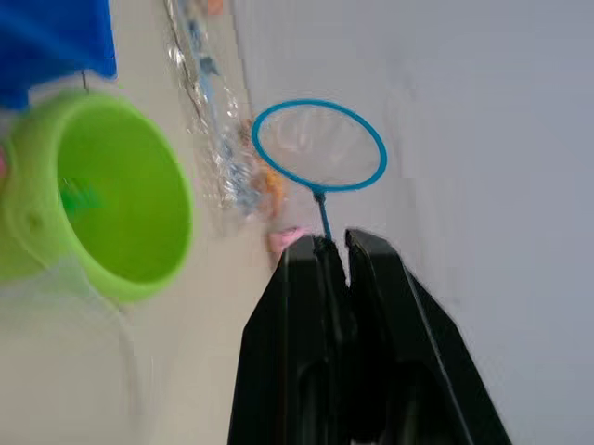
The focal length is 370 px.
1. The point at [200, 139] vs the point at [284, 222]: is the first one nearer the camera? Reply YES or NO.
YES.
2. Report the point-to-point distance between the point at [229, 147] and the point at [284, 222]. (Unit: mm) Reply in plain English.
Somewhere around 171 mm.
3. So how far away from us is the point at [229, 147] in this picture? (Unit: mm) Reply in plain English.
Around 508 mm.
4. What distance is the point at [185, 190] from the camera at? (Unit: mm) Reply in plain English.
The point at [185, 190] sits about 230 mm away.
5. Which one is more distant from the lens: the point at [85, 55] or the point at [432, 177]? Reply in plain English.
The more distant is the point at [432, 177].
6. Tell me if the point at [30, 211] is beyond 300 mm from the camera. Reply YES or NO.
NO.
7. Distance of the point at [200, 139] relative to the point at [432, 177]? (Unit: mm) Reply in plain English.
Straight line: 366 mm.
